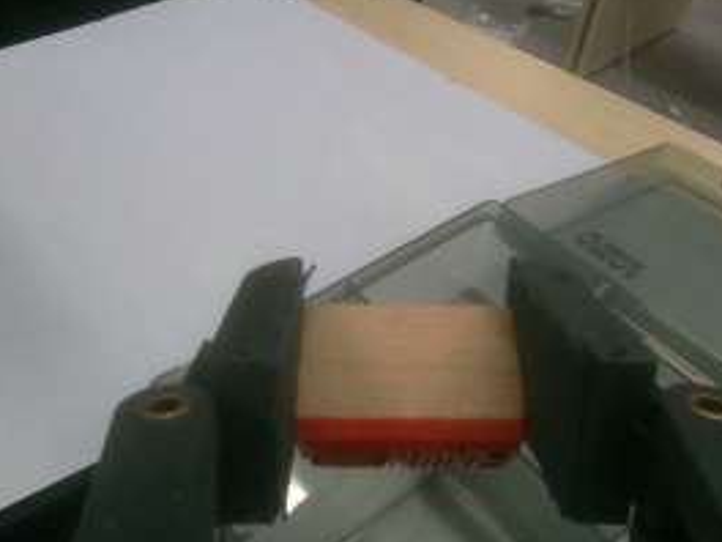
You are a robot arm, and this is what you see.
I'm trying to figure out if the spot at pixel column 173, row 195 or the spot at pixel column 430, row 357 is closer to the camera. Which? the spot at pixel column 430, row 357
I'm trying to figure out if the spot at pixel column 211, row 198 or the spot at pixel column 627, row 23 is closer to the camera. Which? the spot at pixel column 211, row 198
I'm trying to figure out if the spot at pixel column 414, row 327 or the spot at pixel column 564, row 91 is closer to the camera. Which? the spot at pixel column 414, row 327
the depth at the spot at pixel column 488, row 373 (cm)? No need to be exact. about 9cm
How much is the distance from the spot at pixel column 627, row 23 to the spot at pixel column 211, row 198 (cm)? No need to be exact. about 171cm
